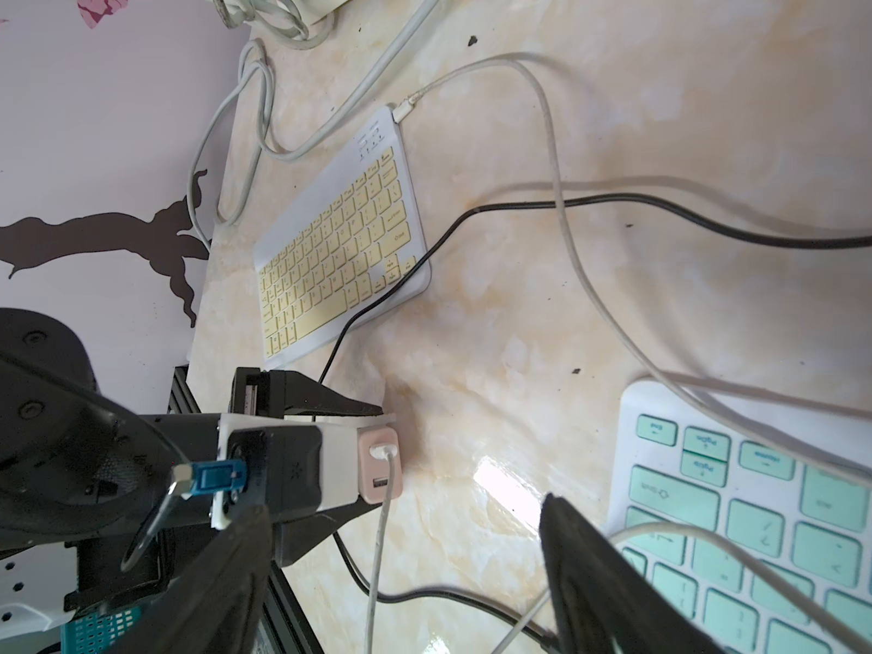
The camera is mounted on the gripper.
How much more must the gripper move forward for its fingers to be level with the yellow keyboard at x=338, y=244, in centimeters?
I'd say 26.3 centimeters.

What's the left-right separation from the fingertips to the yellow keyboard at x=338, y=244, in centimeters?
My estimate is 6.0 centimeters to the left.

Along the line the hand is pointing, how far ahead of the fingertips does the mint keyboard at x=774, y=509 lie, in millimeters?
The mint keyboard at x=774, y=509: 29 millimeters.

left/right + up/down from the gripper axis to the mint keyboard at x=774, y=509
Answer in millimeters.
It's 136 millimeters to the right and 32 millimeters down in the gripper's frame.

